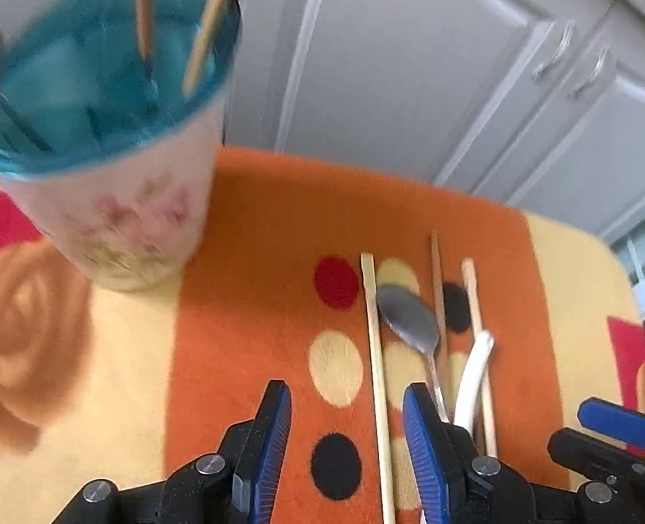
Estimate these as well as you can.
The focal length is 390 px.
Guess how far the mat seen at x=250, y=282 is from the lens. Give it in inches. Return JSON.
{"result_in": 8.7}

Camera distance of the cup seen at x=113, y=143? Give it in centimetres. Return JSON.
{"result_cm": 10.7}

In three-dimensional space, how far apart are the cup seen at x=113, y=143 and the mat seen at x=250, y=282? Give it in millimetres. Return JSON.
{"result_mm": 127}

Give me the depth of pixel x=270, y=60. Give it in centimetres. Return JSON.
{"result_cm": 47.7}

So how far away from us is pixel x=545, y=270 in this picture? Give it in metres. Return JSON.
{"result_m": 0.282}

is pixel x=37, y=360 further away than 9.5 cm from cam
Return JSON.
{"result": true}

